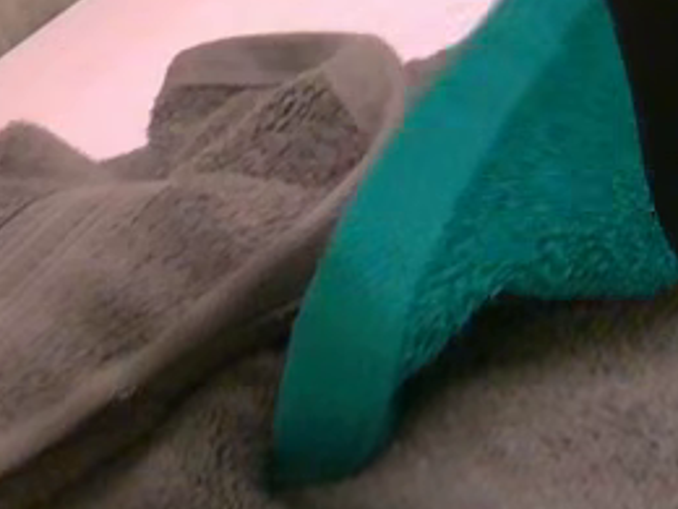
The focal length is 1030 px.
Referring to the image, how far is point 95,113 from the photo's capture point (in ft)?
1.69

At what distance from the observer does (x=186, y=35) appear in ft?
1.80

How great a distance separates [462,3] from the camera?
17.06 inches

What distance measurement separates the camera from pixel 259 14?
0.52m

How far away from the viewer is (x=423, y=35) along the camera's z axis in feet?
1.39
